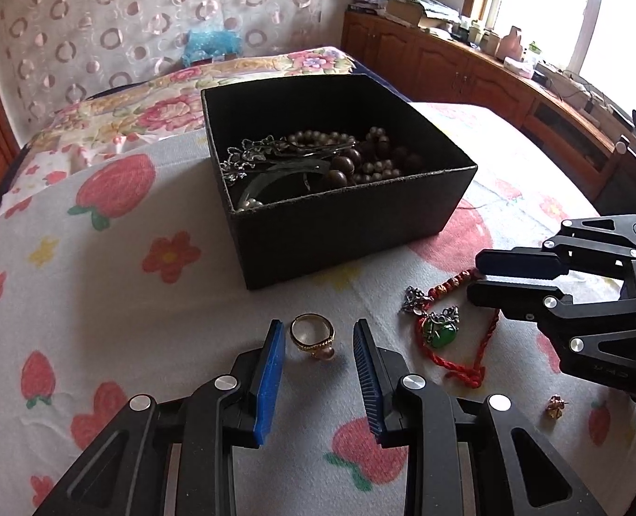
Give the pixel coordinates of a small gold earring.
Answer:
(555, 406)

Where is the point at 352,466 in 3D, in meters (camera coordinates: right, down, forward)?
(0.014, 0.088, 0.098)

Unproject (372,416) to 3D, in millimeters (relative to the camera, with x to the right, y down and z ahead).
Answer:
(16, 47, 76)

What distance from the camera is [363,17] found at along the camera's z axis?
56.72 inches

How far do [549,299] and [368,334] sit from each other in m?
0.095

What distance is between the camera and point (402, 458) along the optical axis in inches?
3.94

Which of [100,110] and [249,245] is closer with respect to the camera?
[249,245]

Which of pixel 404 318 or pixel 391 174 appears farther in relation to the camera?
pixel 391 174

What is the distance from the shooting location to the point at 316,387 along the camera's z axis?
0.387 feet

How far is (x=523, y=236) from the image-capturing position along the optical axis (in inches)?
7.35

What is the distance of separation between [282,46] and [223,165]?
199.0 centimetres

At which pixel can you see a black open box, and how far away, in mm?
(353,218), 125 mm

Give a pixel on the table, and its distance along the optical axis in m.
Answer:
(86, 289), 0.130 m

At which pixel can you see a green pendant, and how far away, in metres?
(442, 335), 0.130 metres

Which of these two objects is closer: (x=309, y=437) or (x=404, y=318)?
(x=309, y=437)

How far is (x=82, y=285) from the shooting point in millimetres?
131

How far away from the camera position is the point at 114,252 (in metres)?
0.147

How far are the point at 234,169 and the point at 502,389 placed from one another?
212 mm

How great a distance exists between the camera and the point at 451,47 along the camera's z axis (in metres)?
1.046

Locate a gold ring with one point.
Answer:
(313,335)

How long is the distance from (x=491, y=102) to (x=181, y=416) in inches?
58.38

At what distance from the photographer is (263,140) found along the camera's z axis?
20.3 centimetres

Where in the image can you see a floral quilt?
(227, 78)
